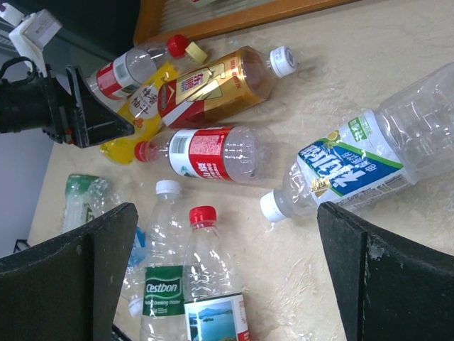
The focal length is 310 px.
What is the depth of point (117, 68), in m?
0.506
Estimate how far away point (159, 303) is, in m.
0.347
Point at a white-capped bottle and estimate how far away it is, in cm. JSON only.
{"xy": [435, 124], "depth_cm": 20.7}
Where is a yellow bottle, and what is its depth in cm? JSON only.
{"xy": [137, 111], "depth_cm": 45.0}
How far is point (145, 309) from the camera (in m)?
0.355
